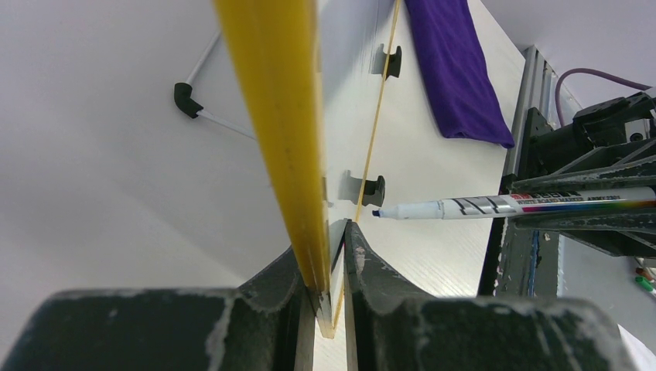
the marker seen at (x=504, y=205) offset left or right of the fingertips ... Right: 0.080 meters
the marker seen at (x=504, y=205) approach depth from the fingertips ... 0.008 meters
